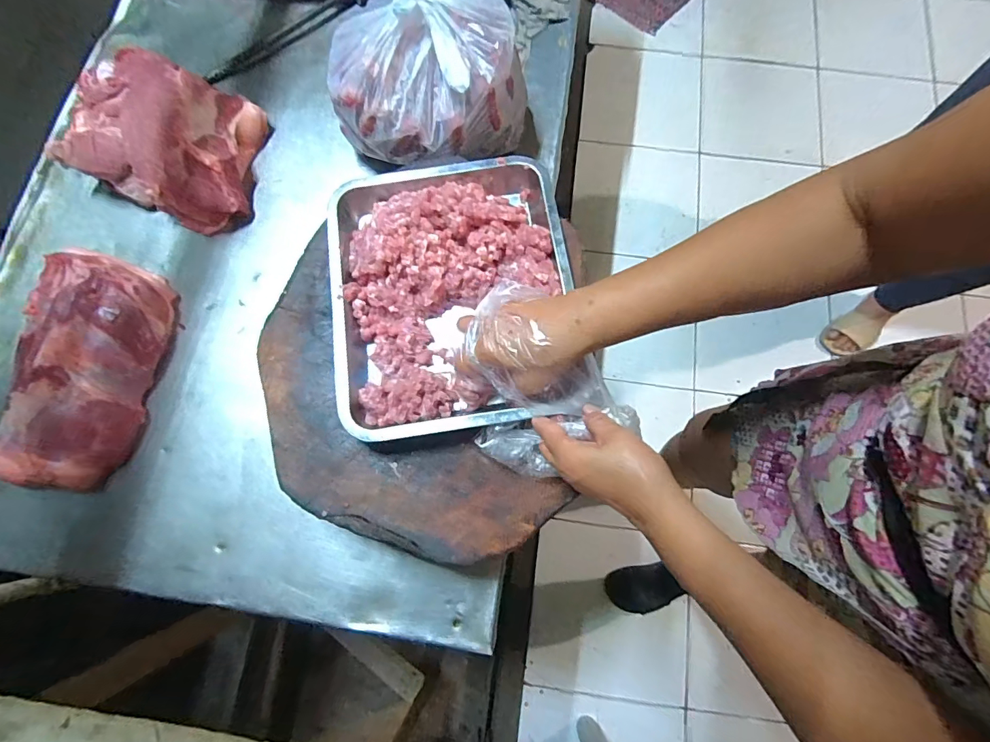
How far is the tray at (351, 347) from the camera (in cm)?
47.5
